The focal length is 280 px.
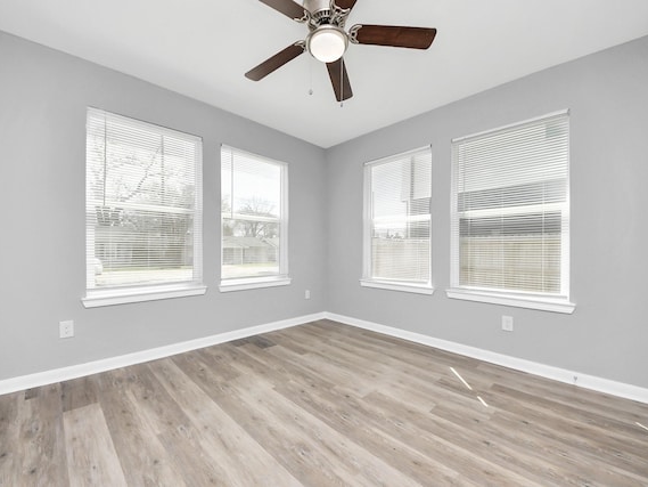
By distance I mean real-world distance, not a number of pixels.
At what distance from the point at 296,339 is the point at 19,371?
7.68 ft

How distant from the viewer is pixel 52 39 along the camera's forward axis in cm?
215

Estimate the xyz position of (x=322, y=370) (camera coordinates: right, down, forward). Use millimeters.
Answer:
(-12, 1147, 2556)

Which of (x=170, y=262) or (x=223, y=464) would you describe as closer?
(x=223, y=464)

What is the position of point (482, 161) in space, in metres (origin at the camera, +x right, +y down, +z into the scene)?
(1.62, -0.84, 2.89)

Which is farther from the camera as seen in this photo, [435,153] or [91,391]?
[435,153]

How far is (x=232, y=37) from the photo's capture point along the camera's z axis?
83.8 inches

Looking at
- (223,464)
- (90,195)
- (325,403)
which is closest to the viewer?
(223,464)

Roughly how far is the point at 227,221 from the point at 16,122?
1.83 meters

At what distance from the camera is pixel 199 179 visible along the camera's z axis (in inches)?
121

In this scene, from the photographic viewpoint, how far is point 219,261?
3.22 meters

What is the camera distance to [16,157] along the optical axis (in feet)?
6.93

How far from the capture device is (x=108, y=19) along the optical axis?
197 centimetres

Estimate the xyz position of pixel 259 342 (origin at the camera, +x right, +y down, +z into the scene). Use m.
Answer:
(-0.75, 1.14, 3.24)

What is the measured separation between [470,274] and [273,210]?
2.52m

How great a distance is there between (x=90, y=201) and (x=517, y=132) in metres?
3.93

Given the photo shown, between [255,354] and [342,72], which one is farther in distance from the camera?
[255,354]

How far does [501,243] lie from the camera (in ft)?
9.14

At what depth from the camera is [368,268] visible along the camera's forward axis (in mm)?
3934

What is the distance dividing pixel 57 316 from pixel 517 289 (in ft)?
13.1

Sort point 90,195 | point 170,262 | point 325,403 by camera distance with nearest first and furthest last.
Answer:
point 325,403, point 90,195, point 170,262

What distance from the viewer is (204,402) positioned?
2.00 meters

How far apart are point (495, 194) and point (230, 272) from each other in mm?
3002
